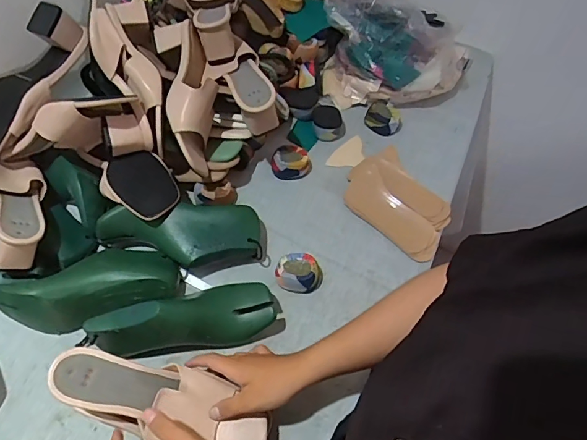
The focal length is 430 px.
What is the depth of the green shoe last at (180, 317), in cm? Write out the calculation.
Endpoints: (81, 344), (279, 304)
True span ≈ 26.2 cm
Span in pixels = √((279 - 81)² + (344 - 304)²) = 202 px
Depth = focal length × true span / span in pixels = 430 × 26.2 / 202 = 55.8 cm
